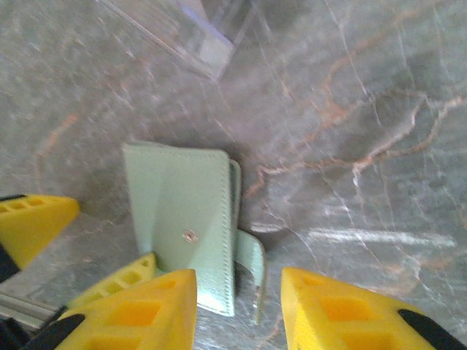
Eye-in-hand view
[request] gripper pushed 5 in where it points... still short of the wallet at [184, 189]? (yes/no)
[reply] no
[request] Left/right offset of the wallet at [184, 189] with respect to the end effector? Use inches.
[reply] left 1.2
